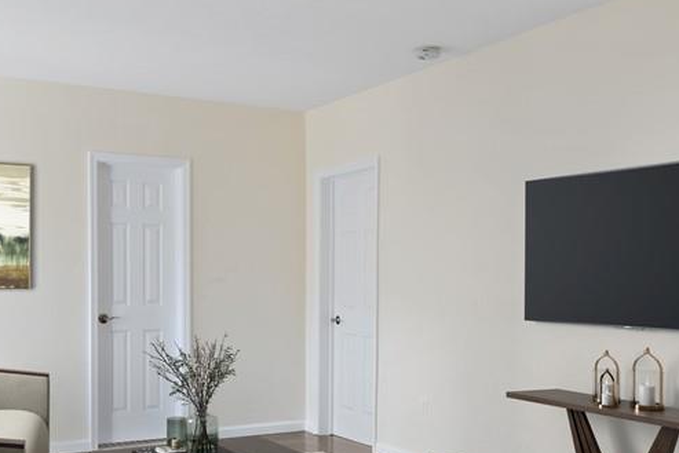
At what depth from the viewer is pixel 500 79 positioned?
487cm

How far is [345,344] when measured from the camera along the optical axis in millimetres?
6334

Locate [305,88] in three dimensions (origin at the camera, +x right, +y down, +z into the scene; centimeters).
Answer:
(-24, -94, 598)

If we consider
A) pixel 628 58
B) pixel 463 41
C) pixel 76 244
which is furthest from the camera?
pixel 76 244

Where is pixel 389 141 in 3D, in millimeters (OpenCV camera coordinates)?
(329, -563, 5805)

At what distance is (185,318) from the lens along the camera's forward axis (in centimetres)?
617

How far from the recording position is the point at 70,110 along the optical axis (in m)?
5.85

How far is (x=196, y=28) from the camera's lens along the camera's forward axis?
15.0 feet

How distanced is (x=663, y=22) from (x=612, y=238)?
3.25 ft

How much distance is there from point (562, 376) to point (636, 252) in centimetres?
79

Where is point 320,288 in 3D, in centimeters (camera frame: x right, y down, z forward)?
(-15, 49, 650)

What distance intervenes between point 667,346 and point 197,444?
85.3 inches

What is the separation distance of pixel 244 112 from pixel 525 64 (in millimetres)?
2527

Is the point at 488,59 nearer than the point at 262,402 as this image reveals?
Yes

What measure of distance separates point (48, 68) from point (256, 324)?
2.36 meters

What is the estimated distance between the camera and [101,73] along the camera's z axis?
5558 millimetres

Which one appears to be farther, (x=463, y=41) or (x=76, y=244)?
(x=76, y=244)

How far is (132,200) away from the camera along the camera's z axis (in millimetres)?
6136

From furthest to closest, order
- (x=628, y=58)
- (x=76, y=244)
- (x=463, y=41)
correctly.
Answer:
1. (x=76, y=244)
2. (x=463, y=41)
3. (x=628, y=58)

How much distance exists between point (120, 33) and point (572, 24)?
2.36 metres

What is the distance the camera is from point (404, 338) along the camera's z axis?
5.55m

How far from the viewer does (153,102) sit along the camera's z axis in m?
6.17
